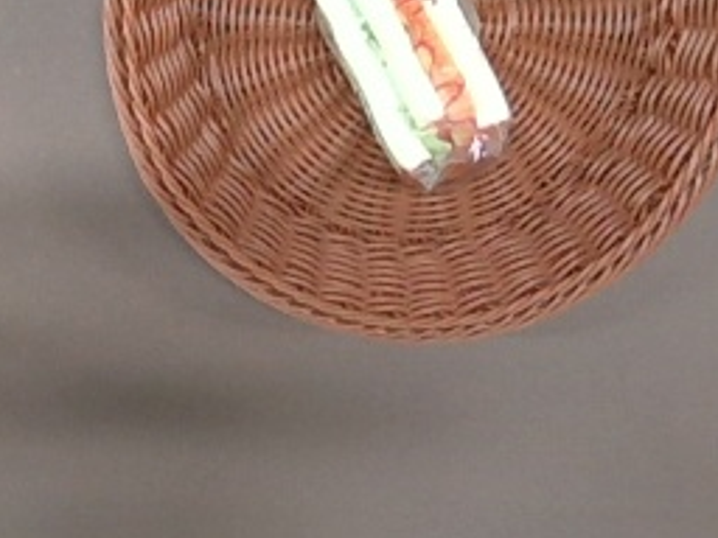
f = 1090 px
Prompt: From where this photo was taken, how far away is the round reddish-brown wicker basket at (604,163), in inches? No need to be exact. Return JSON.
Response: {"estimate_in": 22}

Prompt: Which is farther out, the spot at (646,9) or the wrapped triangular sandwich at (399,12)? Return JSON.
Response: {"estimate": "spot at (646,9)"}

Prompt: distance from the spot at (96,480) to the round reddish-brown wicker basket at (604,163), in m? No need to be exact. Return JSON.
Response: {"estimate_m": 0.33}

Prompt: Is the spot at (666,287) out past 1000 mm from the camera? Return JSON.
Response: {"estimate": false}

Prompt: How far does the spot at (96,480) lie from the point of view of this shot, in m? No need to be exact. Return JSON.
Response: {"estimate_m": 0.63}

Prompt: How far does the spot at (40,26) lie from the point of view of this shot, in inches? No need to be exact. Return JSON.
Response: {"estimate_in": 22}

